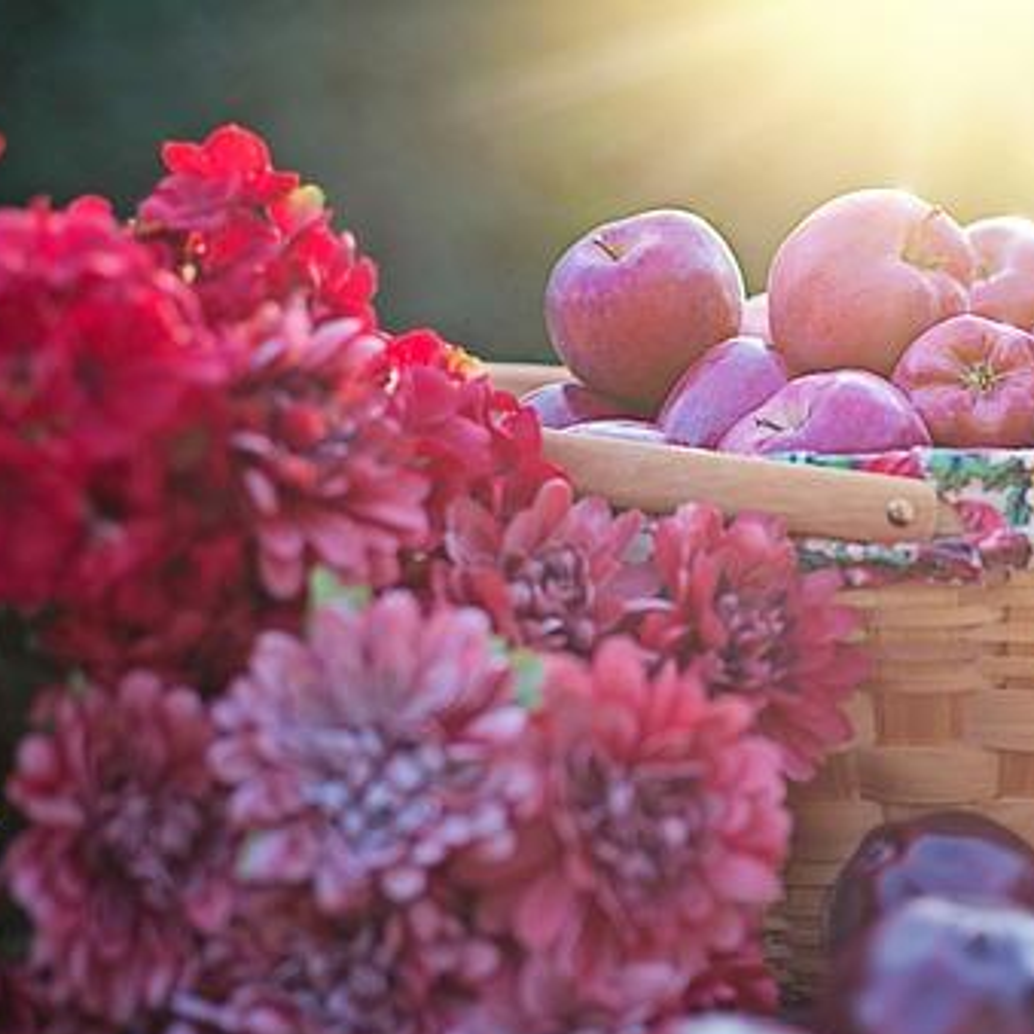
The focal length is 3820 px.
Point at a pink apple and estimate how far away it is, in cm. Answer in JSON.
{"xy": [831, 419], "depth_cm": 134.1}
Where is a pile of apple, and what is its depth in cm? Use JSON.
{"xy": [913, 337], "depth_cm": 142.1}
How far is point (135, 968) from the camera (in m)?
1.154
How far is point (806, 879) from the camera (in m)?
1.353
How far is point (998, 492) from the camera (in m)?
1.301
